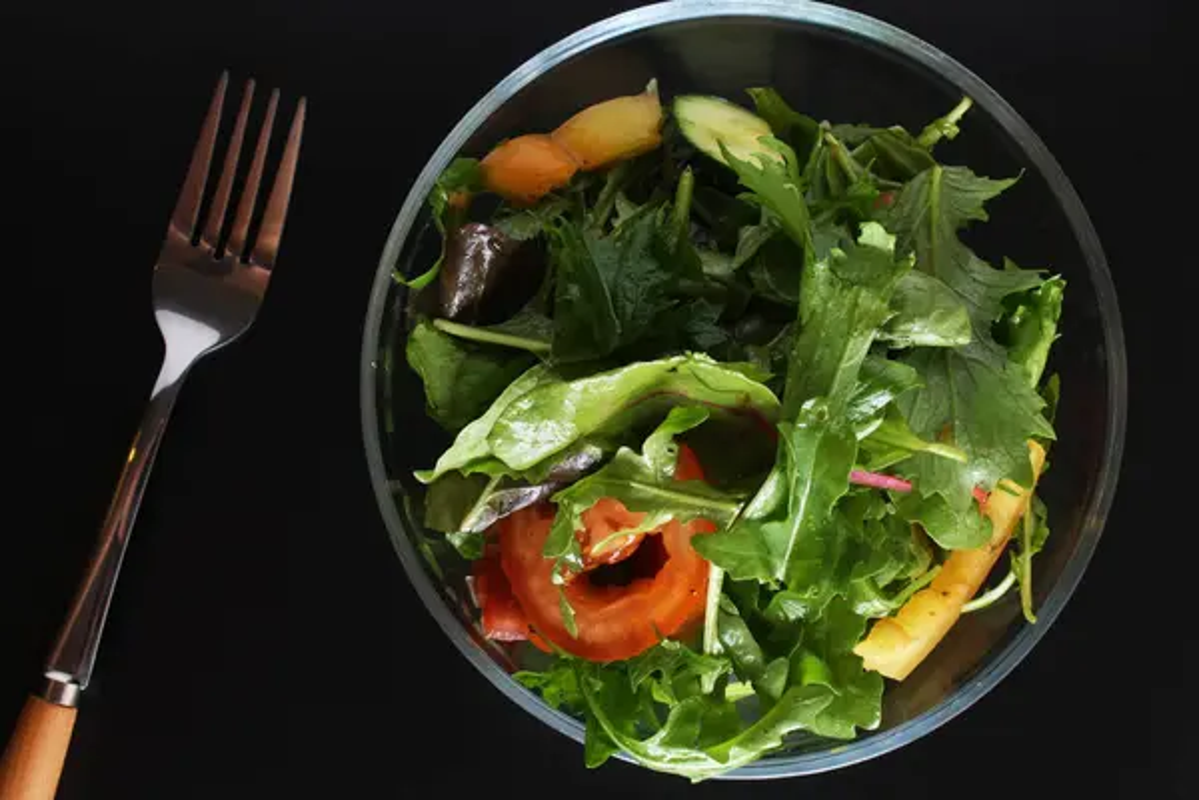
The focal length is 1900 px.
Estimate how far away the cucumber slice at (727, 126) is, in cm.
38.2
